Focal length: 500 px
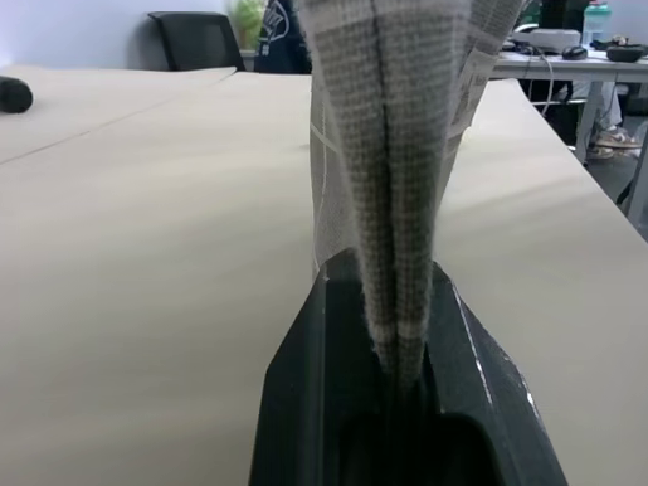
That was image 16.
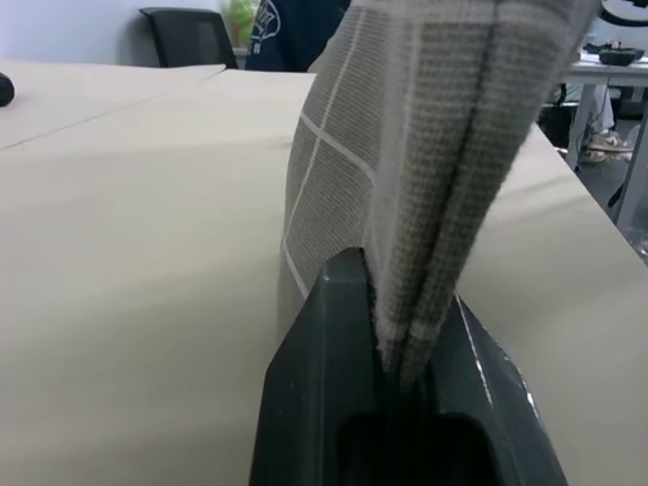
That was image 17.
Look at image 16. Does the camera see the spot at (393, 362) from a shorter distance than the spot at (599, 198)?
yes
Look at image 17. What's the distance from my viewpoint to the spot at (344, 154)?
The depth of the spot at (344, 154) is 4.6 in.
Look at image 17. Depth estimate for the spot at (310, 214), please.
The spot at (310, 214) has a depth from the camera of 5.1 in.
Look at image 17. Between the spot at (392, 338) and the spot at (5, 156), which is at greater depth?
When the spot at (392, 338) and the spot at (5, 156) are compared by camera distance, the farther is the spot at (5, 156).
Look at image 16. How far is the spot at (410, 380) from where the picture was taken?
Measured from the camera, the spot at (410, 380) is 2.5 in away.
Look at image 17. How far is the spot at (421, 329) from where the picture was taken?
The camera is separated from the spot at (421, 329) by 2.4 in.
